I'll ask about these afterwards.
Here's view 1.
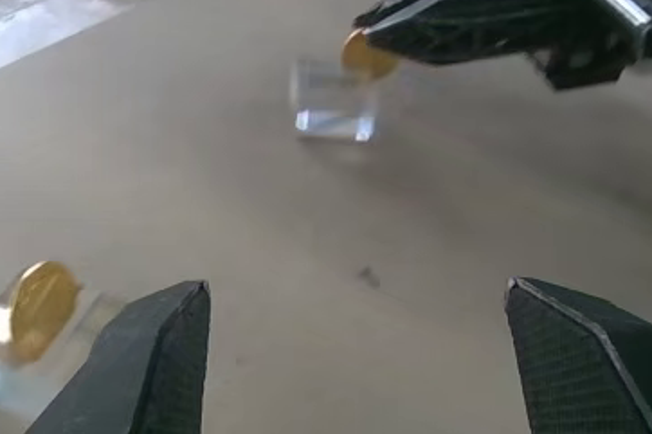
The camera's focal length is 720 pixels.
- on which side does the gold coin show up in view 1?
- left
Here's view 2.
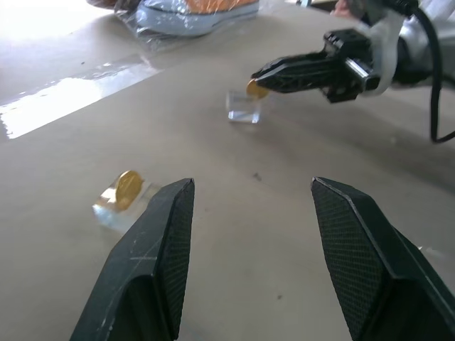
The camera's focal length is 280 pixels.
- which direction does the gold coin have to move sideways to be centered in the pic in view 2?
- right
